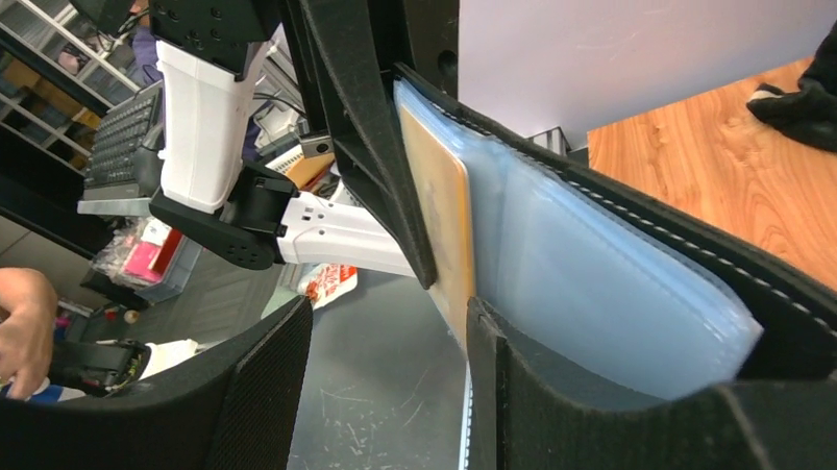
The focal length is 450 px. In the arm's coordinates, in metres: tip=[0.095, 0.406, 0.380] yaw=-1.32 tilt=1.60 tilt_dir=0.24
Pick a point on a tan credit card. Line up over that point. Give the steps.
Tan credit card: pixel (438, 169)
Spot straight below the gripper: below the image
Offset right in the image: about 0.034 m
Offset up in the image: about 0.020 m
Image right, in the arm's axes = (cos(yaw), sin(yaw)) = (cos(-1.32), sin(-1.32)) = (0.248, -0.969)
Image up, in the arm's axes = (-sin(yaw), cos(yaw)) = (0.969, 0.248)
Move = offset right * image right + offset up * image up = 0.034 * (0.248, -0.969) + 0.020 * (0.969, 0.248) = (0.028, -0.028) m
Target = tip + move = (0.095, 0.406) + (0.028, -0.028) = (0.123, 0.378) m
Length of the move = sqrt(0.028^2 + (-0.028)^2) = 0.040 m
Lined up already (within 0.02 m)? 0.040 >= 0.02, so no
